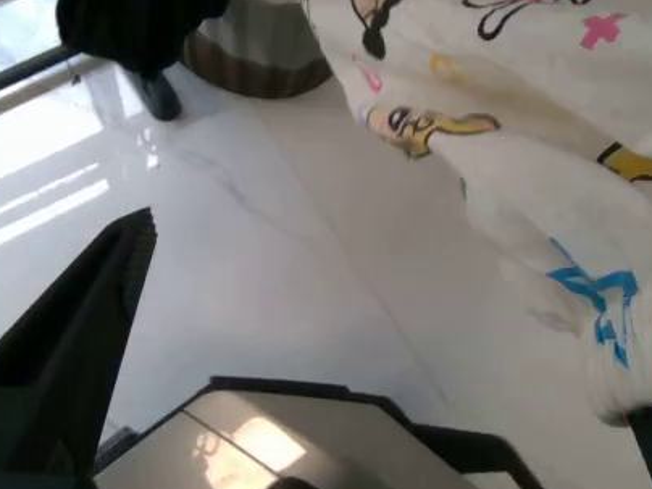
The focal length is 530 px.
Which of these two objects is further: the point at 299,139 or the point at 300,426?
the point at 299,139

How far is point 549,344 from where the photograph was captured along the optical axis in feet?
2.716

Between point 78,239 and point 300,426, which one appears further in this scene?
point 78,239

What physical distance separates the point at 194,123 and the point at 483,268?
486 mm

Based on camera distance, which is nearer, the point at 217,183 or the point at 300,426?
the point at 300,426

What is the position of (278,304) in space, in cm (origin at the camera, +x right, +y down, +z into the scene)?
(-6.6, 8.1, 71.9)

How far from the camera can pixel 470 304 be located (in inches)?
31.72

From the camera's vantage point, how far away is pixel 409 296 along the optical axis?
777 mm

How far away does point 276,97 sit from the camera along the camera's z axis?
2.565ft

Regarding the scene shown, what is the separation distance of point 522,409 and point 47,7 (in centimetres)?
90.1

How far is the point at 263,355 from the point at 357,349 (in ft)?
0.435

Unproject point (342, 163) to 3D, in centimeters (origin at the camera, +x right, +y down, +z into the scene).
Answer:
(2.4, -12.2, 79.3)

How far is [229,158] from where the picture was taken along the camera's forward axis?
0.744 metres

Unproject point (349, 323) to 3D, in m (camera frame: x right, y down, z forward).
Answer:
(0.032, 0.111, 0.743)

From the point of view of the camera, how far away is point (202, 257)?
0.701 m

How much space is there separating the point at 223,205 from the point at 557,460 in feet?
2.025

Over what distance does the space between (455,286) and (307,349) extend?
252 mm

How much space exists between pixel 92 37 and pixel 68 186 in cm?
29.5

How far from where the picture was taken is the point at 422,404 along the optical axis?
2.444 feet

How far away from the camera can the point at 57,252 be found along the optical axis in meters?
0.650

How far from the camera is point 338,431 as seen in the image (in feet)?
1.429
